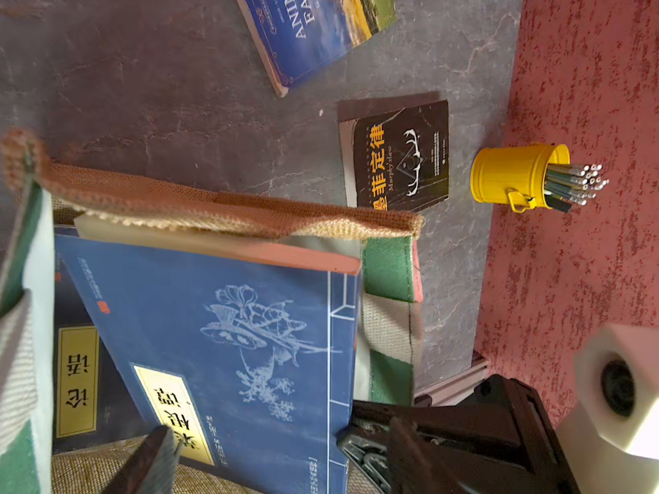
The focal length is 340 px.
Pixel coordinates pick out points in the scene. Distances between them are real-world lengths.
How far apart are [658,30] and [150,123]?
75.0 cm

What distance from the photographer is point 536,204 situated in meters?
0.60

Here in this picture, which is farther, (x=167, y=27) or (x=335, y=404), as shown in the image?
(x=167, y=27)

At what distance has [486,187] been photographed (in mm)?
645

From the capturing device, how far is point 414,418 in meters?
0.17

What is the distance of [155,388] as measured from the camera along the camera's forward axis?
191mm

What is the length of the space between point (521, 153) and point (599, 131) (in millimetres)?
160

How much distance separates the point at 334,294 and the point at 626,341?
4.31 inches

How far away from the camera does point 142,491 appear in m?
0.07

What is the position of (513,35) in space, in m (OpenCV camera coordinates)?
(0.324, -0.357, 0.670)

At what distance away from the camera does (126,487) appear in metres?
0.07

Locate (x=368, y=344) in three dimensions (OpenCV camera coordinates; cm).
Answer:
(2.3, 6.0, 23.1)

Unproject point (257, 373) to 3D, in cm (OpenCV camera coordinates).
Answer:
(-3.6, 5.8, 16.5)

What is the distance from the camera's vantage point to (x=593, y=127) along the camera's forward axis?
0.66m

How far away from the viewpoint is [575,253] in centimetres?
68.8

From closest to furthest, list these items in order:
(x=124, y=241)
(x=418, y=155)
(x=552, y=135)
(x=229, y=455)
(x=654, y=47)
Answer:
(x=124, y=241) → (x=229, y=455) → (x=418, y=155) → (x=654, y=47) → (x=552, y=135)

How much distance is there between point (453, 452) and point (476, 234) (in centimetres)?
59.4

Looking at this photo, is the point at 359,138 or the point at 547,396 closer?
the point at 359,138

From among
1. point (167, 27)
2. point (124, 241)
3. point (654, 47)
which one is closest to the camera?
point (124, 241)

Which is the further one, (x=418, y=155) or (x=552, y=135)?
(x=552, y=135)

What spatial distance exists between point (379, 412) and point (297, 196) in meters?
0.28

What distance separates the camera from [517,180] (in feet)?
1.98

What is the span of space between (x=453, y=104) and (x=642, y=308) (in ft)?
1.41
